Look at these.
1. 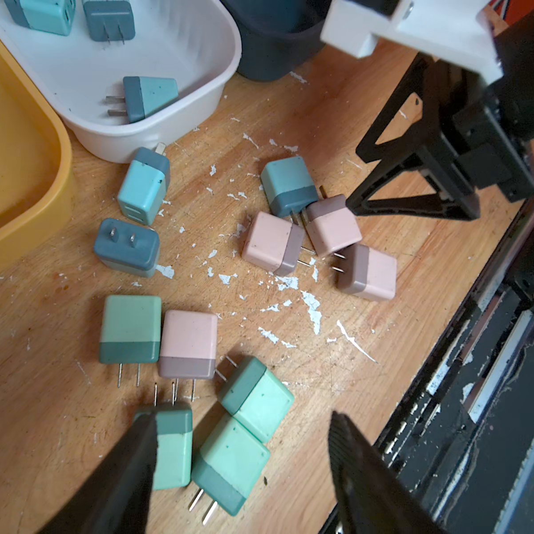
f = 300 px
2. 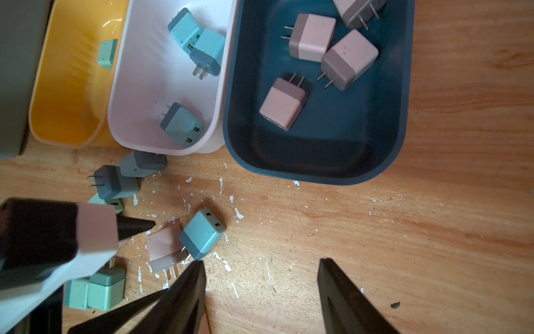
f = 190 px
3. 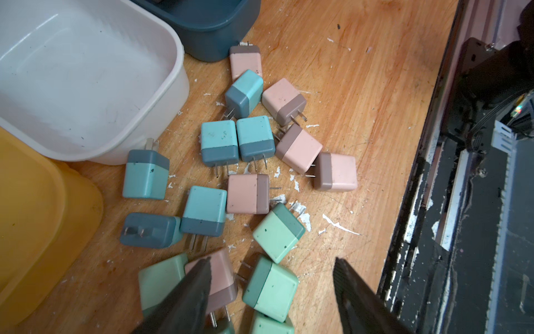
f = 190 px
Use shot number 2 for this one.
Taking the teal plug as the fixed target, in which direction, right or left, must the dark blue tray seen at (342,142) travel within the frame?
left
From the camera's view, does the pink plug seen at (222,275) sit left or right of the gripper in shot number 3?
left
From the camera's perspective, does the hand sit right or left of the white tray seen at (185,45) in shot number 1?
right
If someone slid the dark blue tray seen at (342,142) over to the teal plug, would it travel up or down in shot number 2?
up
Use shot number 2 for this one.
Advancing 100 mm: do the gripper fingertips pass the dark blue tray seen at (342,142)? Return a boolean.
false
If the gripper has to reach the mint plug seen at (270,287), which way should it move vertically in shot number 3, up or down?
down
